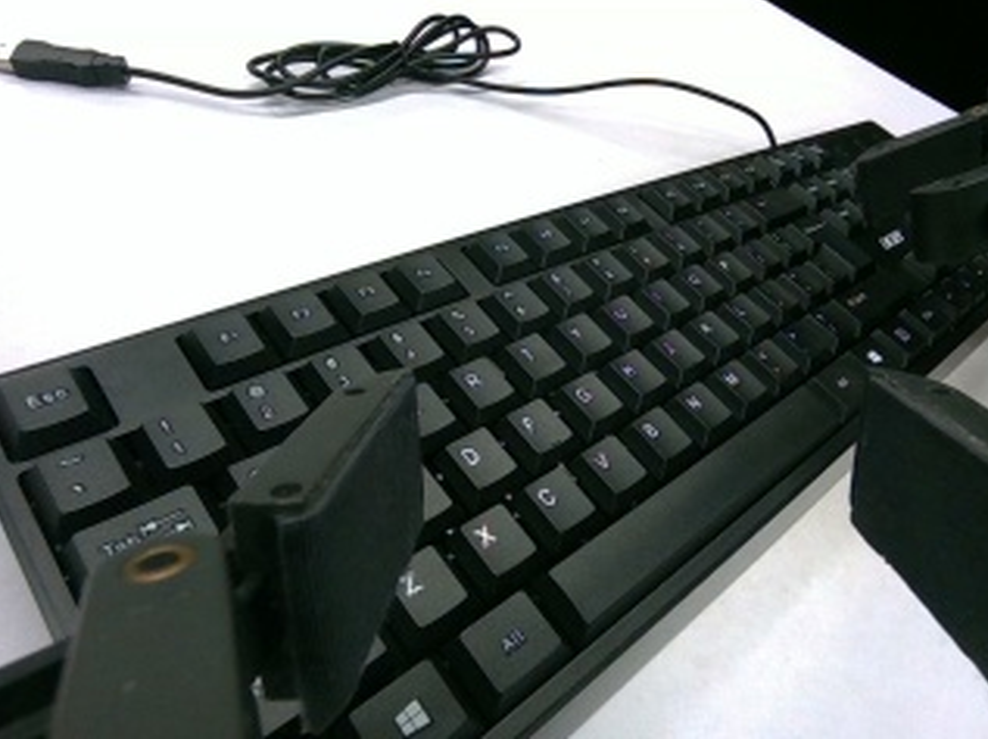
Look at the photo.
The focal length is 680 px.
(1) Looking at the space bar, how wide is it in cm? Leave out the unit.
Solution: 1.5
(2) What's the depth to the USB plug in cm? Leave out the unit.
Solution: 23.7
